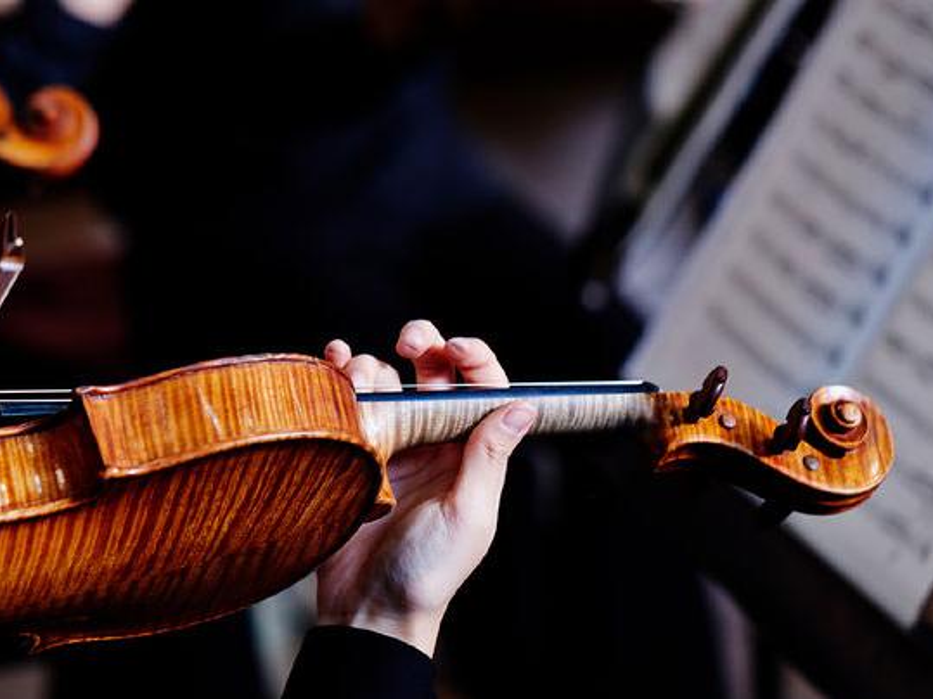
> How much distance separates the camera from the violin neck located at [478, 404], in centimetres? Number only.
100.0
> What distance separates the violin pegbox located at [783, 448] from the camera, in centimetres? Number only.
99.3
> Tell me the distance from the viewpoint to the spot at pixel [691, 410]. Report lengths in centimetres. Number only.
100.3
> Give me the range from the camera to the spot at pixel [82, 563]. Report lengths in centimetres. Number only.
96.1
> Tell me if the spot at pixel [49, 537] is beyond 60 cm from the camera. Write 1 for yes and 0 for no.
1
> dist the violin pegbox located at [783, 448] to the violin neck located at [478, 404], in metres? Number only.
0.138
